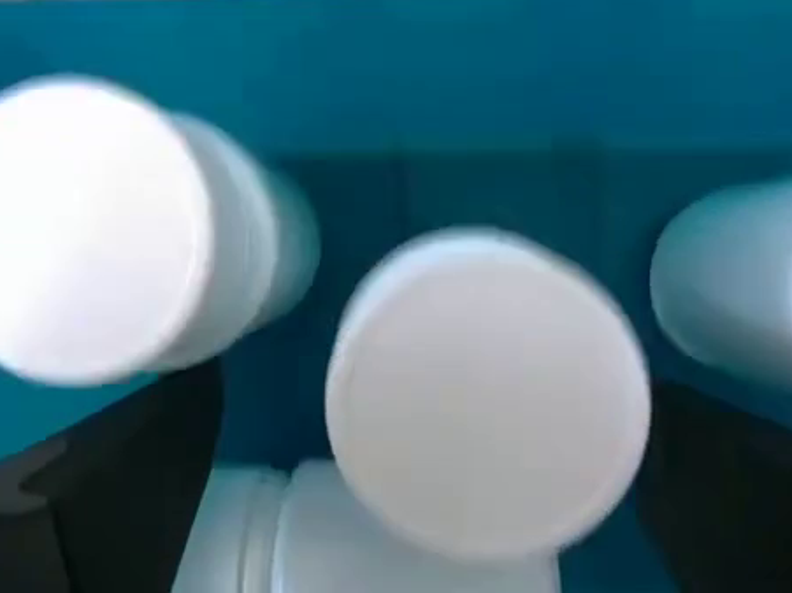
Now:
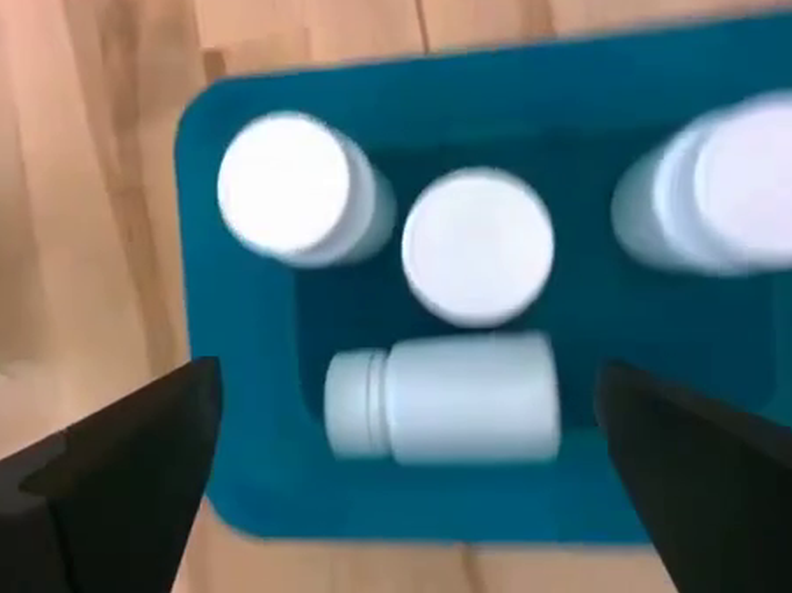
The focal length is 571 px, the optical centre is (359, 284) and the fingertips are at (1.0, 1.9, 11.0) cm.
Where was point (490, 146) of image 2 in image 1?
[483, 160]
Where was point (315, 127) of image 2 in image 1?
[140, 112]
